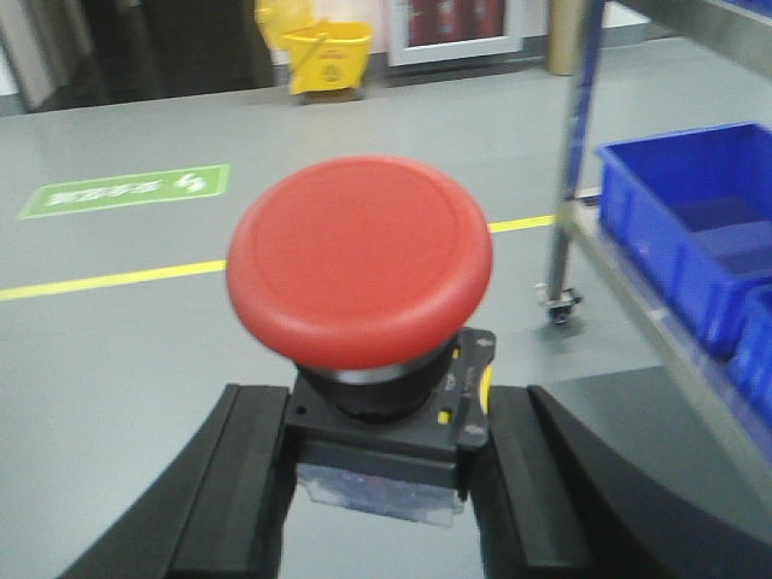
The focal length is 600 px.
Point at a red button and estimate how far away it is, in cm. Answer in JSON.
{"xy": [361, 261], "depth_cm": 9.7}
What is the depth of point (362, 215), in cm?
10.5
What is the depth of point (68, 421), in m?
1.455
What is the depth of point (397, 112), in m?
2.913
